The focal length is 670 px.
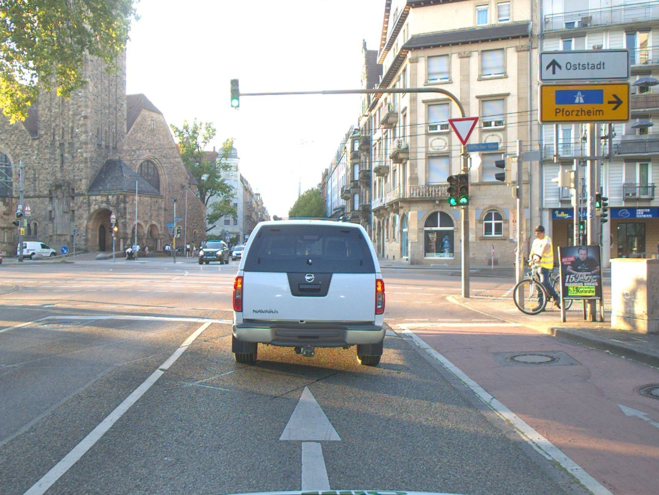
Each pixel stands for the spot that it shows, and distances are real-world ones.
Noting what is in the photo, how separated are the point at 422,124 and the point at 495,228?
396 inches

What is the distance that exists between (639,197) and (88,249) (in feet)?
184

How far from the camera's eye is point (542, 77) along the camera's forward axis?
11414mm

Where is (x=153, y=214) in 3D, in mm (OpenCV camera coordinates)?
(-20299, -3593, 76475)

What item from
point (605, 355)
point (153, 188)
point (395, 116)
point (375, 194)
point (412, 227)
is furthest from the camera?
point (153, 188)

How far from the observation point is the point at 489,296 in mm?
18249

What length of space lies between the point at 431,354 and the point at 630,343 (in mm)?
2572

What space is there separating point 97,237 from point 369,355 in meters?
72.8

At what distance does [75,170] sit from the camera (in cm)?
7443

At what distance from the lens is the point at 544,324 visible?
11.1 m

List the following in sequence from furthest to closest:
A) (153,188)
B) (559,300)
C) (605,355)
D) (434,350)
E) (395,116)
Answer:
1. (153,188)
2. (395,116)
3. (559,300)
4. (434,350)
5. (605,355)

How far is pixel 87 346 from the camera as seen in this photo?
31.5ft

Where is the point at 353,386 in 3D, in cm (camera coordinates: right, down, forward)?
(25, 142, 713)

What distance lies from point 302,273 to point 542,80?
6425mm

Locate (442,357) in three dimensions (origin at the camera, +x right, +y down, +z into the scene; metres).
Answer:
(1.53, 1.41, 9.06)

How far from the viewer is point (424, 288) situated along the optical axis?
2111cm

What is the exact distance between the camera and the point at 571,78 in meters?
11.4

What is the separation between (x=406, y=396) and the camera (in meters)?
6.74

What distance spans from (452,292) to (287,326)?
506 inches

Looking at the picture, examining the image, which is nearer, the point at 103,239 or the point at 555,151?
the point at 555,151

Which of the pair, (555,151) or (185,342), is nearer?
(185,342)

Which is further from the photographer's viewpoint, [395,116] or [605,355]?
[395,116]

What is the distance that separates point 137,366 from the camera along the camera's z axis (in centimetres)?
808
